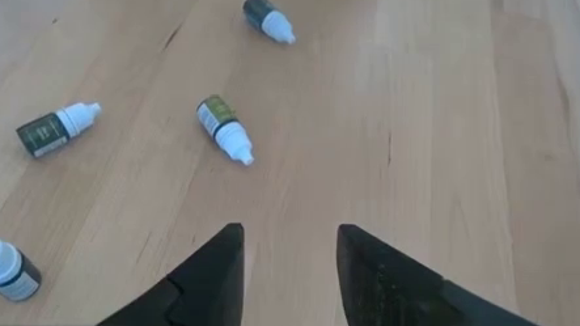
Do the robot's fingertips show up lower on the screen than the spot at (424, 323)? no
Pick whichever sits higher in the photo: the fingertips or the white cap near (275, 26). the white cap near (275, 26)
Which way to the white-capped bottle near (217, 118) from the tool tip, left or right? left
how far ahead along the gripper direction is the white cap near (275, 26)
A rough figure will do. 23 centimeters
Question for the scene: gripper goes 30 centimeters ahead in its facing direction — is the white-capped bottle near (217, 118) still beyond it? no
